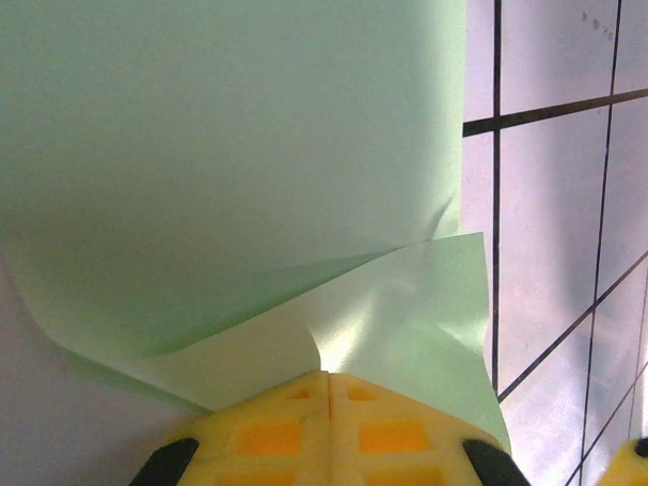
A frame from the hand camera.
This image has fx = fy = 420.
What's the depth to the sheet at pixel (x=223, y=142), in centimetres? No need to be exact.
7
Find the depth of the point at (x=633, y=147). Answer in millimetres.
219
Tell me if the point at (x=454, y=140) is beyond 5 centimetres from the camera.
yes
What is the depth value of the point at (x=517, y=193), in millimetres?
142
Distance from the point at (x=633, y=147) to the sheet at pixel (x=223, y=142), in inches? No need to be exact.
9
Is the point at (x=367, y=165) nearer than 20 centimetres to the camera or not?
yes
